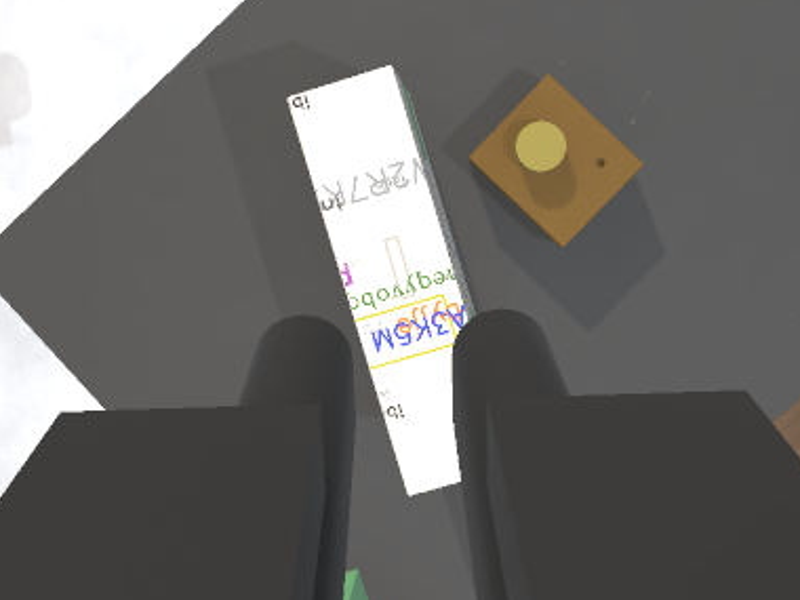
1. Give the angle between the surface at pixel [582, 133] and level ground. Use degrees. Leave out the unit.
0
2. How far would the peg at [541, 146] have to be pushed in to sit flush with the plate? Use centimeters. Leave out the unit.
1.4
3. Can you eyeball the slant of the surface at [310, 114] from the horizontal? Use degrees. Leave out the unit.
0
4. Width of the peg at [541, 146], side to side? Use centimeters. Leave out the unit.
2.2
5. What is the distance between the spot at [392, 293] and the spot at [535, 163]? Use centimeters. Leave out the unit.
10.6
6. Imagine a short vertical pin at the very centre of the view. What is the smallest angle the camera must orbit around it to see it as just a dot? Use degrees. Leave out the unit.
8
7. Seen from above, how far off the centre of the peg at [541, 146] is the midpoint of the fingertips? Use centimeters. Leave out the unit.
5.9
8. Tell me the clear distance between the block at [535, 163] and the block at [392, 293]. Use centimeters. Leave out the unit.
1.9
